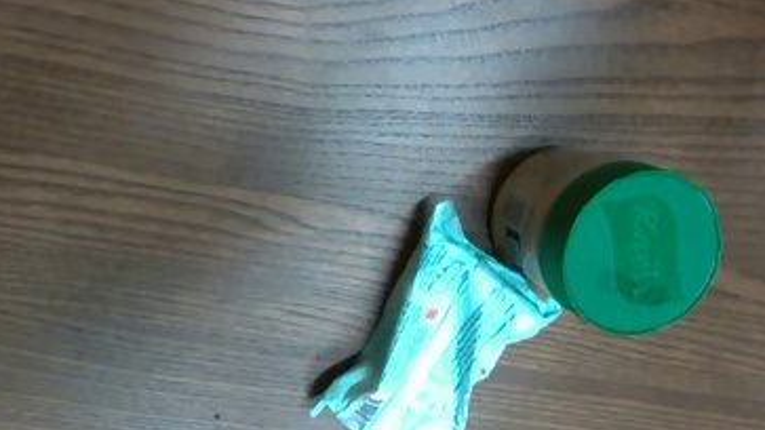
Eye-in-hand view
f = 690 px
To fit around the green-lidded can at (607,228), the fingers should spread 6.0 cm.
